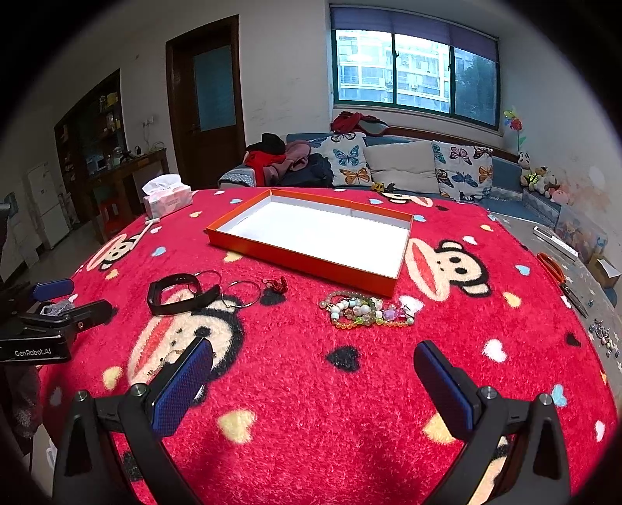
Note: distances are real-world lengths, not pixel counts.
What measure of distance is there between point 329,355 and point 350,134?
1.89m

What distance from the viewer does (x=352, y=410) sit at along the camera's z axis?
0.17m

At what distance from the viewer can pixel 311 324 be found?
0.813 ft

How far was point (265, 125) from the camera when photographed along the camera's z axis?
188.1 centimetres

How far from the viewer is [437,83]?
1.87 m

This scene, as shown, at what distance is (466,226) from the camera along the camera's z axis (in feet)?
1.37

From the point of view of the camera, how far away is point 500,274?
11.40 inches

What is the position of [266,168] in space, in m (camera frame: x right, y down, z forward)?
(-0.300, -0.672, 1.475)

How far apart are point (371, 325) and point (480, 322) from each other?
0.14 m

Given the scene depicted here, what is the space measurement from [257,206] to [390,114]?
94.76 inches

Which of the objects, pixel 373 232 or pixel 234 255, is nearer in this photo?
pixel 234 255

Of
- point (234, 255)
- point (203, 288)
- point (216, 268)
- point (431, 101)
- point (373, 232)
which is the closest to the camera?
point (203, 288)

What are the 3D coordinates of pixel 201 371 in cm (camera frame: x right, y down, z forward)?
(-4.9, 4.6, 9.2)

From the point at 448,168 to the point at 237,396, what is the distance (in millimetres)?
2008

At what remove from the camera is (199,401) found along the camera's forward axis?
16.9cm

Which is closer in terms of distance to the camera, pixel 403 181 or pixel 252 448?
pixel 252 448

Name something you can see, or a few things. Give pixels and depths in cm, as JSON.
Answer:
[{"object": "orange tray", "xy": [306, 264], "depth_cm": 30.6}]

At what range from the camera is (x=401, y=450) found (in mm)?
132
